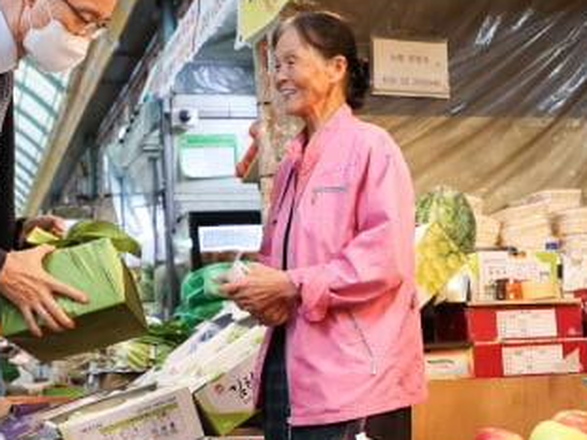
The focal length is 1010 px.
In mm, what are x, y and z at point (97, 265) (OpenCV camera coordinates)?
(-416, 96, 2131)

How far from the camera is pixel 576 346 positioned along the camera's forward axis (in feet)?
13.1

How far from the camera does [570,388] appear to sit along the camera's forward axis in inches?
155

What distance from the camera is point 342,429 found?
7.83 ft

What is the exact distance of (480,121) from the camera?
214 inches

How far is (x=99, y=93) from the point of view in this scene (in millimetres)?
11027

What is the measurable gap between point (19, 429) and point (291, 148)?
1.24 meters

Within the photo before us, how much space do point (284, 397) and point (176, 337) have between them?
208 centimetres

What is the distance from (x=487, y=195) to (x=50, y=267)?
367 centimetres

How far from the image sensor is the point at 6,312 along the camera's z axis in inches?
81.1

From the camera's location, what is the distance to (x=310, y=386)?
242 centimetres

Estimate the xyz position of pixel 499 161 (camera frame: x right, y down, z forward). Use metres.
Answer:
(1.10, -0.31, 5.46)

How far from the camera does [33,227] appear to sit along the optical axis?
242 centimetres

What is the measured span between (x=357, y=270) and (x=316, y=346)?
216 millimetres

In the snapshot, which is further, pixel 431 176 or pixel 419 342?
pixel 431 176

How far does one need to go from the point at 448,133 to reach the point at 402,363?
3.08 metres

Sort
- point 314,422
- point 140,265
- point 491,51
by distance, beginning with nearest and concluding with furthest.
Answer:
point 314,422, point 491,51, point 140,265

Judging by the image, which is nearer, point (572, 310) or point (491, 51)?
point (572, 310)

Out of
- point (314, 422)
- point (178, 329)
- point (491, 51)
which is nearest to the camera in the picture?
point (314, 422)

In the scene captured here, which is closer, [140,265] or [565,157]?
[565,157]

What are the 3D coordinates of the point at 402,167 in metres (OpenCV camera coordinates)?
(0.28, -0.13, 2.59)

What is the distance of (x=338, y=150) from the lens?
2.56 m

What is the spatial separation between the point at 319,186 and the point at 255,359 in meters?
0.65
